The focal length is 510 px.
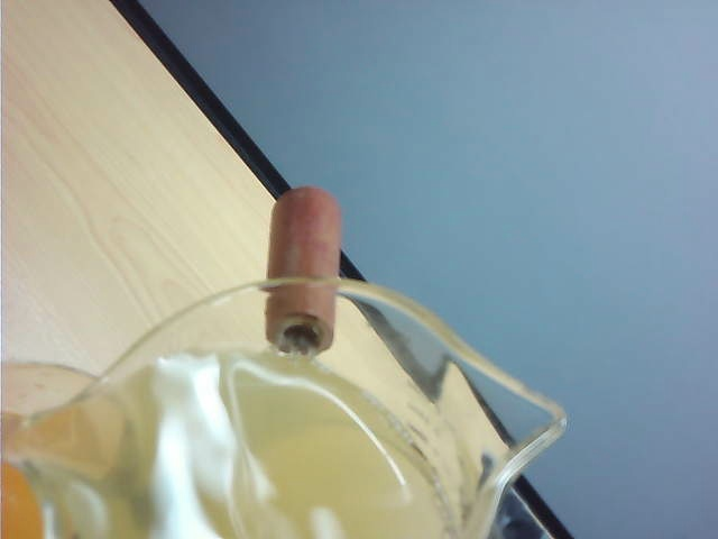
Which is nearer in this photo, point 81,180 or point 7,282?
point 7,282

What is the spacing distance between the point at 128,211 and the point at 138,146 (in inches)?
3.45

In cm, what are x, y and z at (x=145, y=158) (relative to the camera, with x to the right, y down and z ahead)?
(-20.7, -10.2, 48.1)

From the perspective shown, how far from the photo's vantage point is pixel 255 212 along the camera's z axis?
54.3cm

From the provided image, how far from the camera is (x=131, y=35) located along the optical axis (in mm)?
583

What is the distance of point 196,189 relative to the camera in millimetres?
503

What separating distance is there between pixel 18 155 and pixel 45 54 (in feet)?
0.470

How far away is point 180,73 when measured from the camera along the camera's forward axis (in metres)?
1.890

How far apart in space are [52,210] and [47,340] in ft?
0.363

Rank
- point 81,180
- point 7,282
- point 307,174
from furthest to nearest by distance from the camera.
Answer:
point 307,174 > point 81,180 > point 7,282

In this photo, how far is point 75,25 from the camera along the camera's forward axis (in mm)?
528

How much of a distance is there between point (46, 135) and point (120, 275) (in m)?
0.141

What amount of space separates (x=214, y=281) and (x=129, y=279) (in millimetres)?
74

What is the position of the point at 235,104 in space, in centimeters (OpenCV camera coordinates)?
(-46.9, -58.5, 184.0)

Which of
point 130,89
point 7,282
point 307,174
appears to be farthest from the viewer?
point 307,174

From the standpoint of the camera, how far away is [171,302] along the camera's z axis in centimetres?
40.3

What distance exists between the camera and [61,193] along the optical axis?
39.7 cm

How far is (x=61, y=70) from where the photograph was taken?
47.5 centimetres

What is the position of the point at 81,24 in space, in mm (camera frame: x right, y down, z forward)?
(-298, -255, 535)

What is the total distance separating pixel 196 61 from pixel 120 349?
175.3cm

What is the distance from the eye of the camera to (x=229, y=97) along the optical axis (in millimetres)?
1838

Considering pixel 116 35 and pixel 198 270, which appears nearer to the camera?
pixel 198 270

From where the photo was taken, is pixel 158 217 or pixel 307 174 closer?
pixel 158 217
